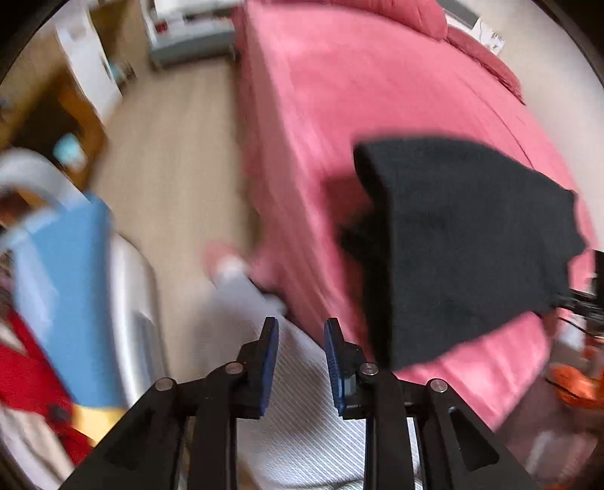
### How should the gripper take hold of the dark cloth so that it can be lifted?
Pinch an edge or fold gently.

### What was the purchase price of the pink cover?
The photo cannot show its price.

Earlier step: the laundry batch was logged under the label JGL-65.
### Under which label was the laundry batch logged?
Label JGL-65.

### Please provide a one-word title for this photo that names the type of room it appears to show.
Bedroom

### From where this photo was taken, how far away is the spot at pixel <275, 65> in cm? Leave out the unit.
29.2

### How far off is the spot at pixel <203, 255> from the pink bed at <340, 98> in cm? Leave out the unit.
57.0

